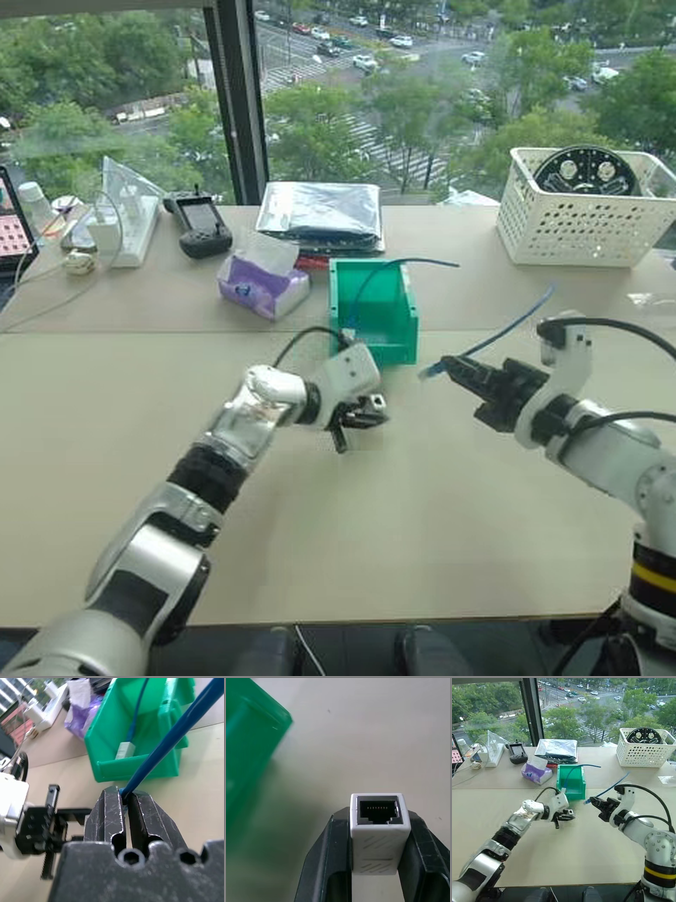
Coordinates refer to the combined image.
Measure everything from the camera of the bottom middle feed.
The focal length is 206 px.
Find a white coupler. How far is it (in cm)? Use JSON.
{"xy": [377, 829], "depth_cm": 6.8}
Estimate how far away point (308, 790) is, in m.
0.133
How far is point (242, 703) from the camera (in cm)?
9.8
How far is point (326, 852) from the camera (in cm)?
6.3
